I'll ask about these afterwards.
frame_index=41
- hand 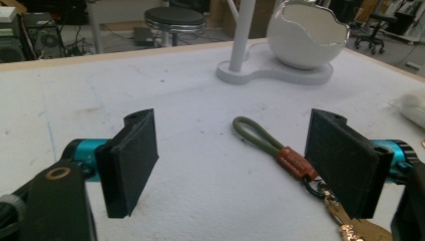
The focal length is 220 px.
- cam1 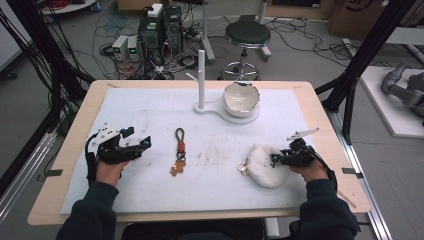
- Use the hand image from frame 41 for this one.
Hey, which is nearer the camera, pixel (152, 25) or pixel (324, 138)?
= pixel (324, 138)
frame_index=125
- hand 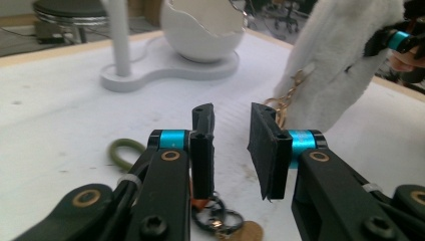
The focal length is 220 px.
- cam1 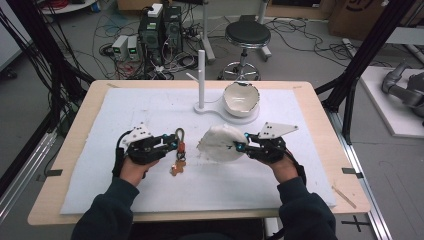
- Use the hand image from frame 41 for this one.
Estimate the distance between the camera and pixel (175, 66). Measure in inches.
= 14.4
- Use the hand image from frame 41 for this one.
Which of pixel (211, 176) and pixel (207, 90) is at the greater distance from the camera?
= pixel (207, 90)
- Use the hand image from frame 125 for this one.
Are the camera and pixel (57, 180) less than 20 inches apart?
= Yep.
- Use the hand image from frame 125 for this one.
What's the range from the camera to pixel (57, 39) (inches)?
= 67.3
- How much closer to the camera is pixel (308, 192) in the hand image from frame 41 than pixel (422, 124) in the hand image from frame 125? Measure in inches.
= 5.9
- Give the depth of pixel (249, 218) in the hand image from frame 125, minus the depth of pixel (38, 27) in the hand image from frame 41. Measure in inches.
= -41.6
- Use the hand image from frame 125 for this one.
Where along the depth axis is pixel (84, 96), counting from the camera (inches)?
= 10.3
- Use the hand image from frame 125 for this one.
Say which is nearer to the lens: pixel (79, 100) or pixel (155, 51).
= pixel (79, 100)
